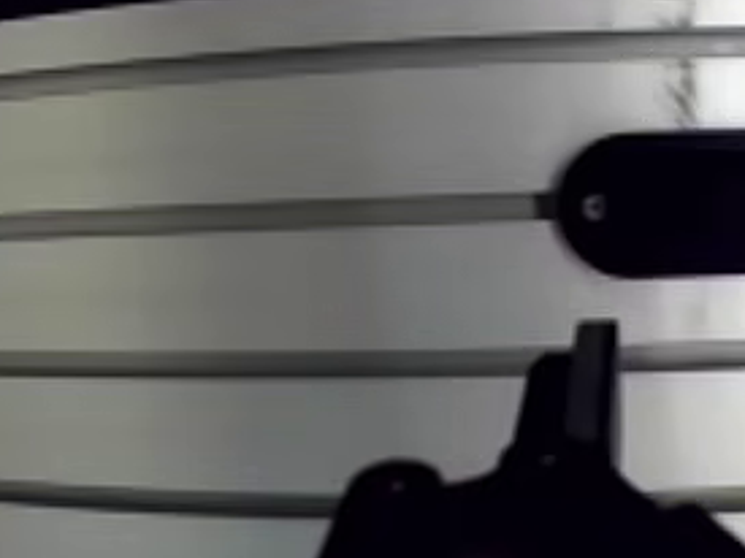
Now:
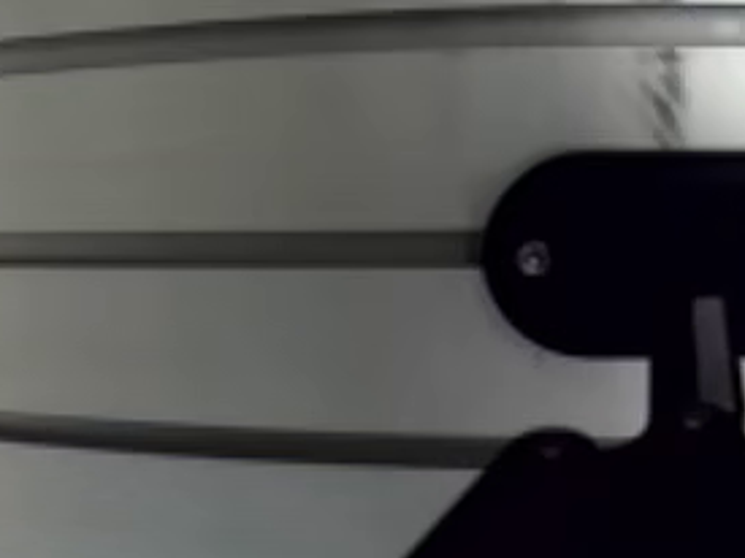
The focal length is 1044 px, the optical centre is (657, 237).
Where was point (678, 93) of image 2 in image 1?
[692, 90]
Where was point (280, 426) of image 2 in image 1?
[395, 348]
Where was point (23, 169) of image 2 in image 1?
[186, 156]
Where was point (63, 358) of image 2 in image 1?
[214, 306]
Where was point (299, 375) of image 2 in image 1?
[412, 307]
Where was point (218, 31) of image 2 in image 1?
[350, 51]
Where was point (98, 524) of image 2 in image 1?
[234, 443]
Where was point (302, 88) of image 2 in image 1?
[418, 91]
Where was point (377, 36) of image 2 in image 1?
[474, 55]
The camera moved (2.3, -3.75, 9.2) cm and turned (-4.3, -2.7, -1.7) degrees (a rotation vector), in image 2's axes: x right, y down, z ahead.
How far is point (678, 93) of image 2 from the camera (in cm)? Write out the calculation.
Match in image 1: (692, 90)
Lens distortion: small
Corrected for the turn = (692, 90) rotated by (4.3, 2.7, 1.7) degrees = (748, 10)
Shift in y = 10 - 93 = -83 px
Pixels from centre = 10 - 237 = -227 px
Depth = (focal length · move down - pixels from centre · move ahead) / shift = (1044 · (-3.75) - (-227) · 9.2) / (-83) = (-3915 - (-2088.4)) / (-83) = -1826.6 / (-83) = 22.0 cm
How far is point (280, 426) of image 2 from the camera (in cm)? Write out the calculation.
Match in image 1: (395, 348)
Lens distortion: too large to triangulate
Estimated depth ≈ 24.2 cm
